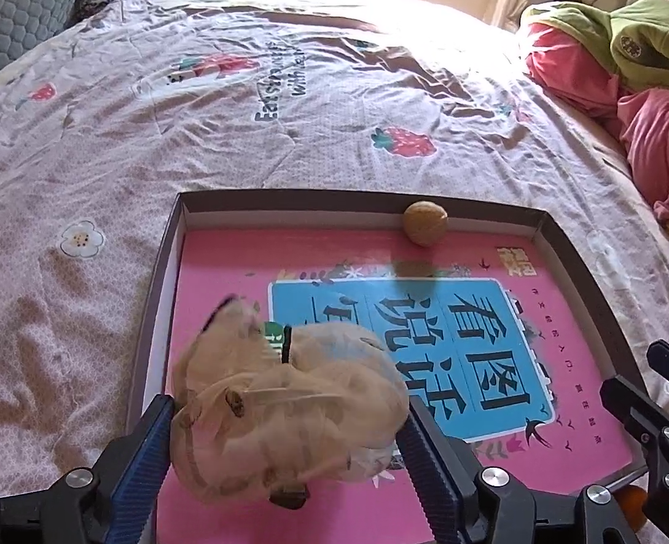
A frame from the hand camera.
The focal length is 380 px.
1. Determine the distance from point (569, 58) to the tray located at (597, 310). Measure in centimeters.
Roughly 77.6 centimeters.
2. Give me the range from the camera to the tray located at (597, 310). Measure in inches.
Roughly 9.4 inches.
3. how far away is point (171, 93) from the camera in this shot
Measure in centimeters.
Roughly 37.2 centimeters.
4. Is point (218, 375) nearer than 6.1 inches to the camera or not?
Yep.
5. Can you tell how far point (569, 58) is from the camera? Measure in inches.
Roughly 26.2 inches.
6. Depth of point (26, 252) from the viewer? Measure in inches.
Roughly 7.9 inches.
